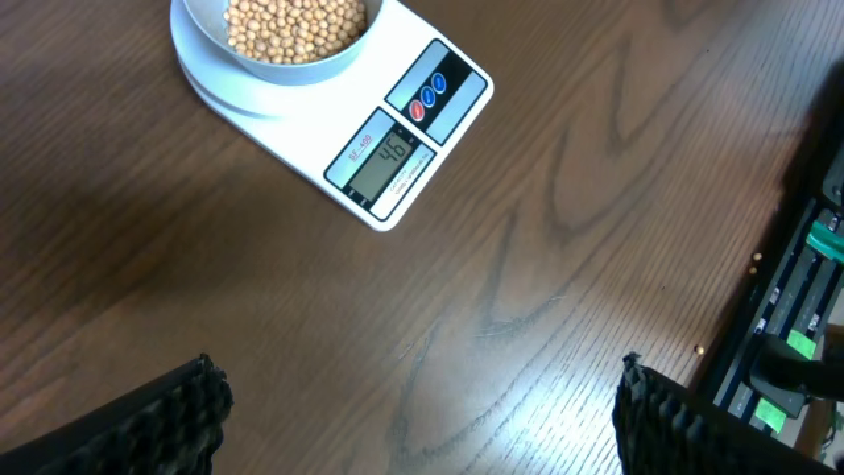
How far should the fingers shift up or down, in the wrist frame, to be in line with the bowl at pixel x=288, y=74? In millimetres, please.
47 mm up
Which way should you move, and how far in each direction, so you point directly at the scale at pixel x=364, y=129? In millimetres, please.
44 mm to the left / 6 mm up
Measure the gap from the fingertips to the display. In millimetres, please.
about 237 mm
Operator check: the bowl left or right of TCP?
left
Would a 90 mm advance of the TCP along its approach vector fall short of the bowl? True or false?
true
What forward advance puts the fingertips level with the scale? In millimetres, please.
about 241 mm
